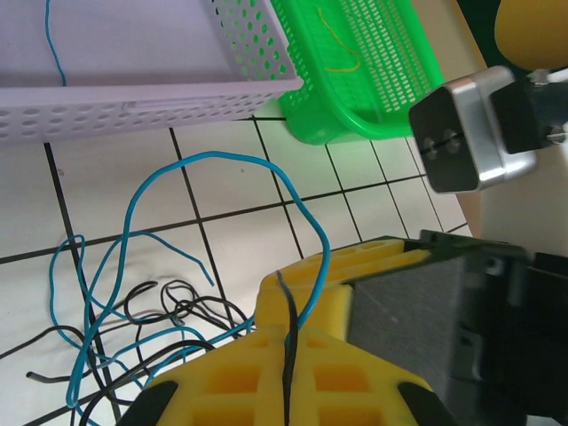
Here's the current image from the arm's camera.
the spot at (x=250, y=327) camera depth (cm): 30
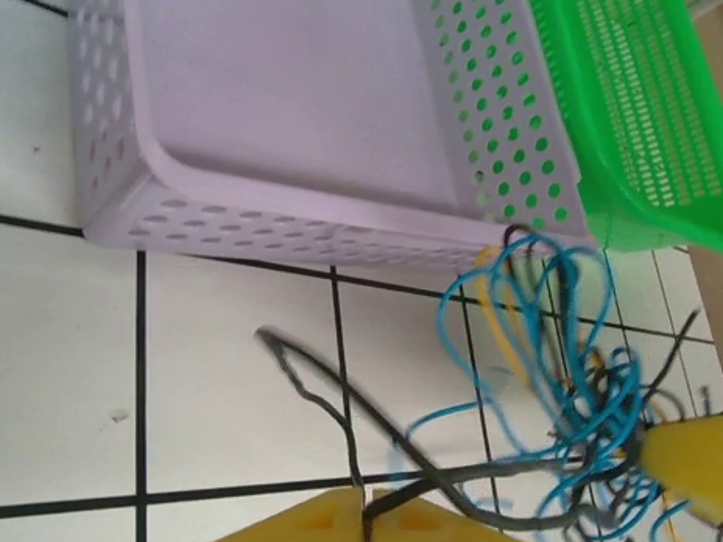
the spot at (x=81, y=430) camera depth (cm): 21
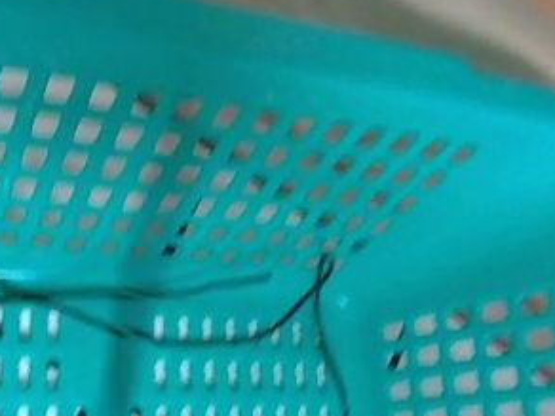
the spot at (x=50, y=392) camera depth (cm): 22
